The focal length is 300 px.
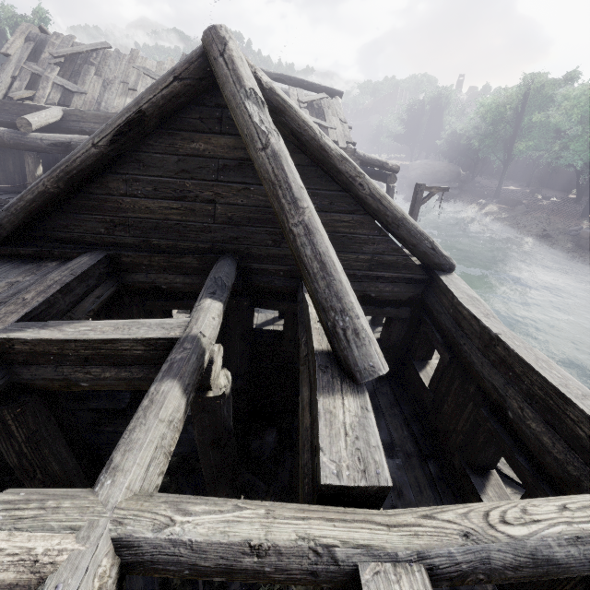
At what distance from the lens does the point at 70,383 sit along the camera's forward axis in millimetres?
3453

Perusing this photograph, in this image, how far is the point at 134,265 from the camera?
17.9ft

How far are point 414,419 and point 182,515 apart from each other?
18.9 ft

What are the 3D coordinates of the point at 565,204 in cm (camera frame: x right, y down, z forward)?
(2924, -981, 3188)

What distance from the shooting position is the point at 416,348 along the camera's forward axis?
6.48 metres

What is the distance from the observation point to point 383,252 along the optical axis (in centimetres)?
555

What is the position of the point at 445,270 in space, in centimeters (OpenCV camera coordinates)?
(287, -47, 562)

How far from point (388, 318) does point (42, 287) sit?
20.6ft

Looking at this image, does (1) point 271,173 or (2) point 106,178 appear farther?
(2) point 106,178

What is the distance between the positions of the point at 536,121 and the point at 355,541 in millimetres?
42442

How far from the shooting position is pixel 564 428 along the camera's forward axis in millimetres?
2996

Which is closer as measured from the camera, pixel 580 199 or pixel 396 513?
pixel 396 513

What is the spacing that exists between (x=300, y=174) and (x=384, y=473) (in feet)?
14.3

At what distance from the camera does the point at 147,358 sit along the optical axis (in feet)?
11.0

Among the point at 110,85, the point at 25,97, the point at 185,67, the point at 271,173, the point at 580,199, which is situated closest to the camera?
the point at 271,173

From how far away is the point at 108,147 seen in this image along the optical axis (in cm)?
447

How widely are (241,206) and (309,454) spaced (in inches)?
158

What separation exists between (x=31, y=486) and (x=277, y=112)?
635 cm

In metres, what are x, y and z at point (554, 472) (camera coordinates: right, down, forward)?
(2.66, 1.82, 3.02)

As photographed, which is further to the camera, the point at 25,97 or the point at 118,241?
the point at 25,97

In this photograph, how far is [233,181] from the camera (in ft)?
16.2

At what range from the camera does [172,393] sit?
2559mm

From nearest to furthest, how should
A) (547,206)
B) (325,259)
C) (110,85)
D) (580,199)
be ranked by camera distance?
(325,259) → (110,85) → (547,206) → (580,199)
